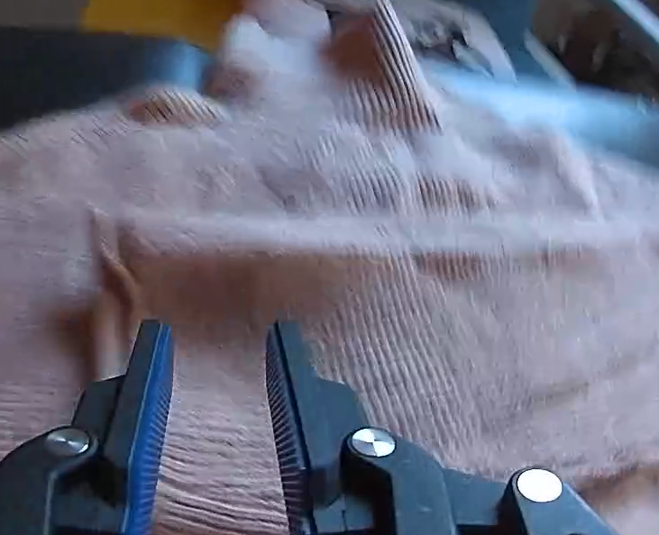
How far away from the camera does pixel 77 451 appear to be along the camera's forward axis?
0.07 meters

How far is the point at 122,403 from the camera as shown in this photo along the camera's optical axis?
89 millimetres

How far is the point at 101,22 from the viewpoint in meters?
0.64

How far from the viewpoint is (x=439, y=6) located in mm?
755

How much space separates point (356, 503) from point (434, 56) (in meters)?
0.66

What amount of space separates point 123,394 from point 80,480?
0.02 metres

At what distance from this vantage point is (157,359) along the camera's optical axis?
0.10m

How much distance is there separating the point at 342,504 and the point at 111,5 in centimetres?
78.1

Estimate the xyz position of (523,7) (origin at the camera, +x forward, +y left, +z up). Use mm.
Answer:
(910, -383, 462)

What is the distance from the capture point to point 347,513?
3.03 inches

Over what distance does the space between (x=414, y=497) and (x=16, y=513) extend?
54 millimetres

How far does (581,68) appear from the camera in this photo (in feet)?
4.67

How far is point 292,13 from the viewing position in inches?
25.54

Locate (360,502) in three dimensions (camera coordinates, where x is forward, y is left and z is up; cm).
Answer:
(7.9, -0.6, -3.6)

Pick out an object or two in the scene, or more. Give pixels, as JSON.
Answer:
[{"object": "sweater", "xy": [456, 272]}]
